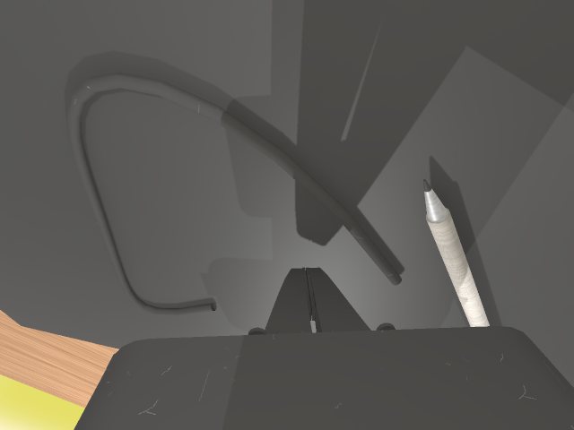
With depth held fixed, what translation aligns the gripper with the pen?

right 5.0 centimetres, then up 1.9 centimetres

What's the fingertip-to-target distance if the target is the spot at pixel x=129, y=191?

approximately 8.3 centimetres

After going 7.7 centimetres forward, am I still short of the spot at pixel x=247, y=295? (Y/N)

N

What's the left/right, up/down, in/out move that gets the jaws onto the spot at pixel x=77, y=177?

left 9.8 centimetres, then up 3.5 centimetres, then forward 2.3 centimetres

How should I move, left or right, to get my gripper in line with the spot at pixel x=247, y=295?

left

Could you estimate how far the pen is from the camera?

approximately 12.3 centimetres

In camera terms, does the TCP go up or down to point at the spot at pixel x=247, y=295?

down

